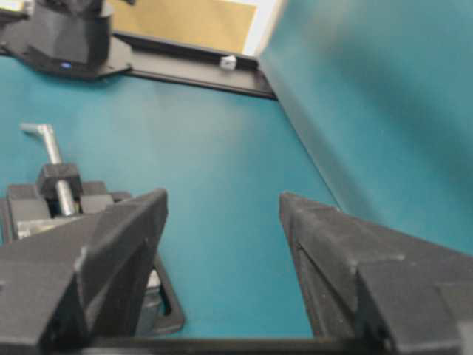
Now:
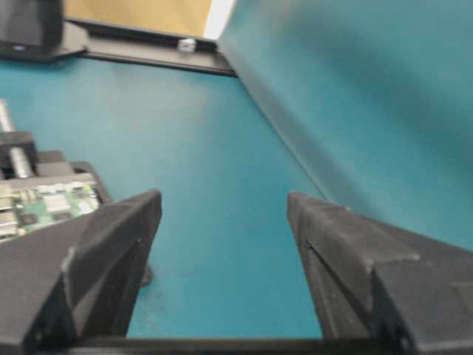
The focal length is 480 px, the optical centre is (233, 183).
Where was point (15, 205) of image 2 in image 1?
hidden
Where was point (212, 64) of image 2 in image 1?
[252, 84]
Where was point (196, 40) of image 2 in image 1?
[238, 57]
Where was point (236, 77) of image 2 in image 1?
[276, 100]
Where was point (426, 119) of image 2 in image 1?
[470, 176]
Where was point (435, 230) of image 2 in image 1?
hidden
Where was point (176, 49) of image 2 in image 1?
[217, 66]
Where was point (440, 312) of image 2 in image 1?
on the gripper
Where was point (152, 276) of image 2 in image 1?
[185, 323]
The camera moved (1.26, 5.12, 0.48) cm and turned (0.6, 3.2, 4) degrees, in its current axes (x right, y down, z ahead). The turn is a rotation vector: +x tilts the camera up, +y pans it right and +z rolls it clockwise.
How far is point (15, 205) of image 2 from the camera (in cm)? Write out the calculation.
Match in image 1: hidden, so can't triangulate
Depth ≈ 38.5 cm
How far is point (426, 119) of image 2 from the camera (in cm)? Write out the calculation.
Match in image 1: (470, 176)
Lens distortion: small
With the camera's turn undone = (470, 176) rotated by (-0.6, -3.2, -4) degrees = (437, 166)
Parallax in y = 166 − 119 = 47 px
Pixels from centre = 166 − 183 = -17 px
Depth = (focal length × move down − pixels from centre × move ahead) ÷ parallax = (480 × 5.12 − (-17) × 0.48) ÷ 47 = (2457.6 − (-8.16)) ÷ 47 = 2465.76 ÷ 47 = 52.5 cm
